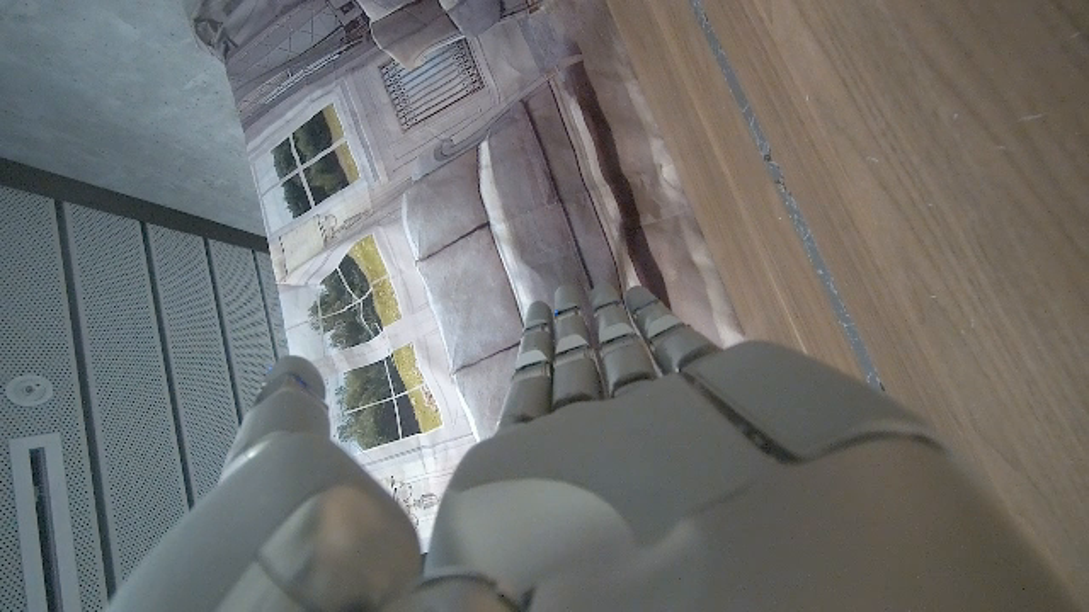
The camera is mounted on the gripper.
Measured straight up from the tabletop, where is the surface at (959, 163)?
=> 0.0 cm
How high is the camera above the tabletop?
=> 17.9 cm
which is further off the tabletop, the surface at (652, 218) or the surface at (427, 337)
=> the surface at (427, 337)
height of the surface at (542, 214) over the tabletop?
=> 22.4 cm
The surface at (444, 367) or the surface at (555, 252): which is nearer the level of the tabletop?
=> the surface at (555, 252)
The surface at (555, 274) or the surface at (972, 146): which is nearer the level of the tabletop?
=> the surface at (972, 146)
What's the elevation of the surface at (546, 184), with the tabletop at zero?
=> 20.2 cm
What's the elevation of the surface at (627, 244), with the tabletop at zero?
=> 11.4 cm
